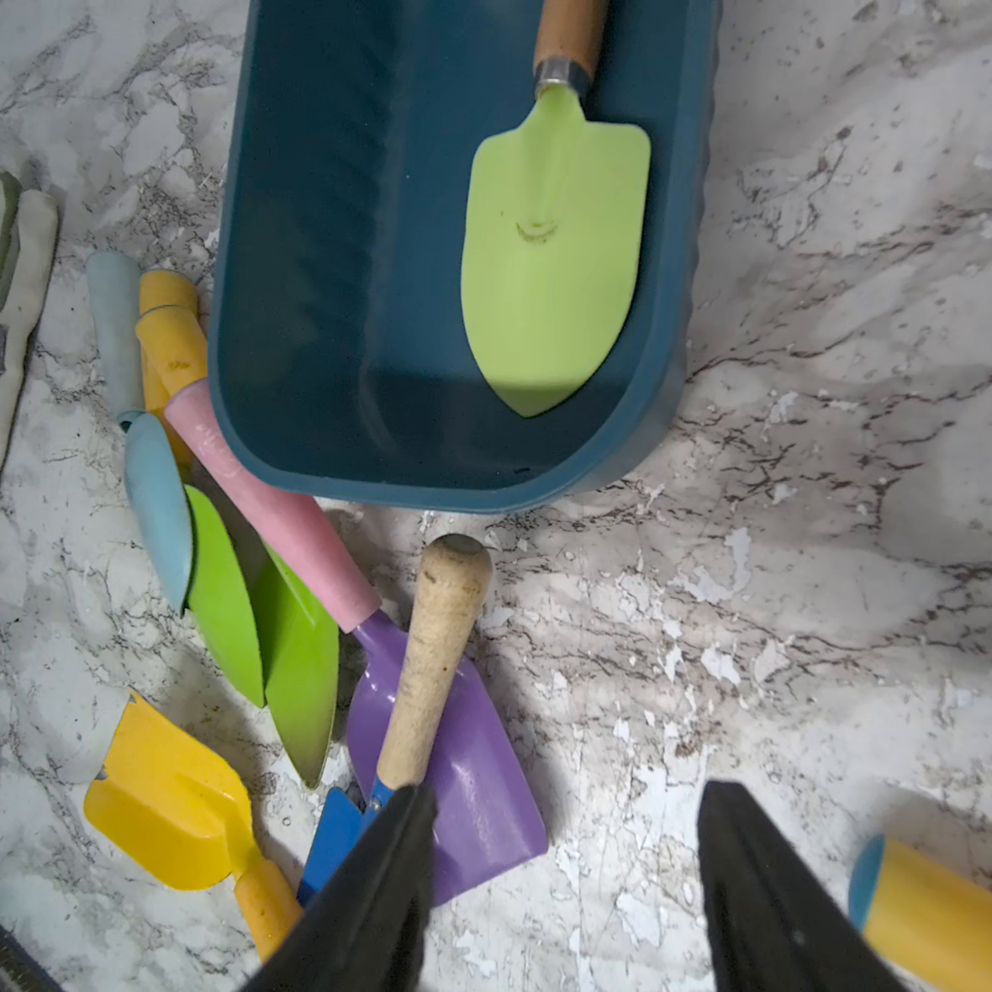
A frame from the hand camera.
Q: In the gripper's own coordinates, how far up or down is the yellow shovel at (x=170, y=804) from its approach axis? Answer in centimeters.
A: Shift 15.5 centimeters down.
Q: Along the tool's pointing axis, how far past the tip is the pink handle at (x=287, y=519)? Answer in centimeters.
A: The pink handle at (x=287, y=519) is 11.2 centimeters ahead.
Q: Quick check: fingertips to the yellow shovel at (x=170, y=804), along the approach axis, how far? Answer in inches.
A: Roughly 4.7 inches ahead of the tips.
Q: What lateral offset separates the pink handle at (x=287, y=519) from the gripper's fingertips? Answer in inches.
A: 3.7 inches left.
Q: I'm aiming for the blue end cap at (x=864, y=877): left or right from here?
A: Right, no doubt.
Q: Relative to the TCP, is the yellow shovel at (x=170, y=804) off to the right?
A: Nope.
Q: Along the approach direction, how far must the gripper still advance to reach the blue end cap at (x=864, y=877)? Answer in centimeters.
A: Something like 2.7 centimeters.
